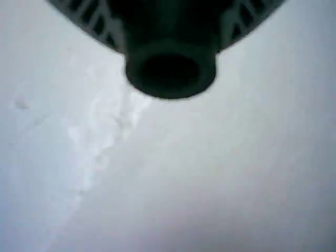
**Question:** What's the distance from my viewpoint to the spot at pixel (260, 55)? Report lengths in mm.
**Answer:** 188 millimetres.

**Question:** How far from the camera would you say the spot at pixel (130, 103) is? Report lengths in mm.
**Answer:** 202 millimetres.

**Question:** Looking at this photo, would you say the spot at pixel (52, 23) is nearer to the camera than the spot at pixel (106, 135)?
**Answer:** Yes.

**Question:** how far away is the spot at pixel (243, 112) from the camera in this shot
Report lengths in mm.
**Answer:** 207 millimetres.

